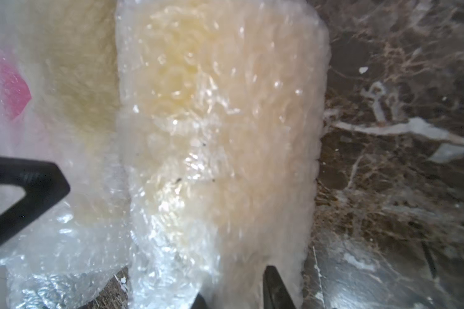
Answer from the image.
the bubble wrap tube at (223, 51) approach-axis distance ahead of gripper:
1.2 cm
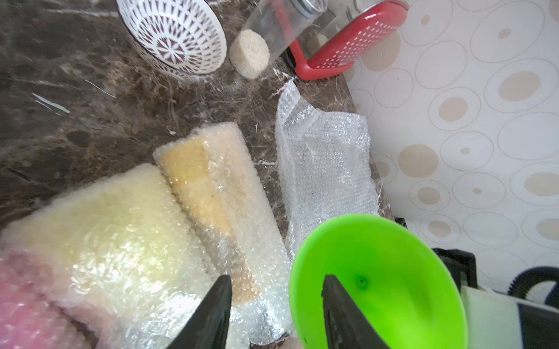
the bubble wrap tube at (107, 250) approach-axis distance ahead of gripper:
2.9 cm
